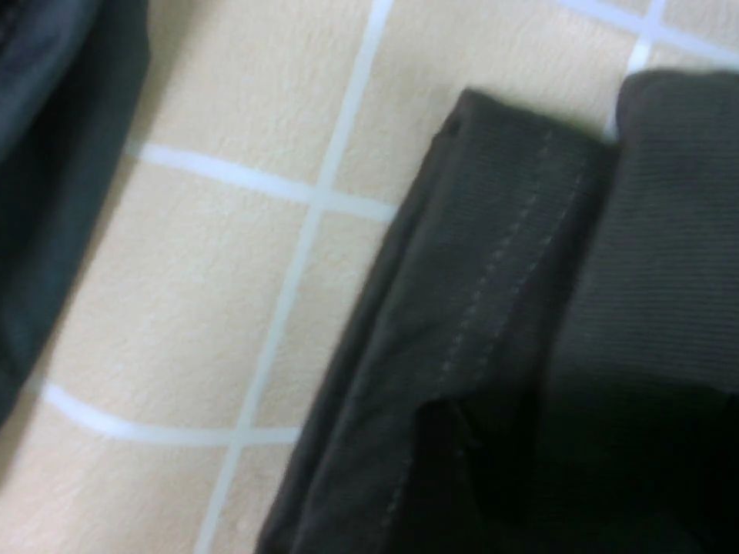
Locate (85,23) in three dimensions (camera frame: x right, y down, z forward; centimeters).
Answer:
(-4.1, -3.6, 9.9)

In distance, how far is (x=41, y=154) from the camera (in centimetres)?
10.5

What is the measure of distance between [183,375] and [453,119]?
0.201 feet

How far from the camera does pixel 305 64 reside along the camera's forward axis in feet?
0.363

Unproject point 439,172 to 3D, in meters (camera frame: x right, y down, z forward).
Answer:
(0.011, -0.017, 0.115)

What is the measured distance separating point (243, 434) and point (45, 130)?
5.8cm

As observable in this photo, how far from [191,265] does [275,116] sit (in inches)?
1.09

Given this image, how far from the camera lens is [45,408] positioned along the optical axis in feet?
0.364

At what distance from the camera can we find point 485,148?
4.46 inches

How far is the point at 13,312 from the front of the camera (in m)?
0.107

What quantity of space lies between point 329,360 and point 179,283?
0.092 ft

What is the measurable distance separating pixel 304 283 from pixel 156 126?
0.034 meters

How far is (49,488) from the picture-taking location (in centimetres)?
11.3

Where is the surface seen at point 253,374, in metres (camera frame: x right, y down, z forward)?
(-0.019, 0.016, 0.116)

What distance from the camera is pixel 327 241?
11.5 centimetres

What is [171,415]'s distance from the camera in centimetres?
11.4

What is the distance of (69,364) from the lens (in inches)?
4.36
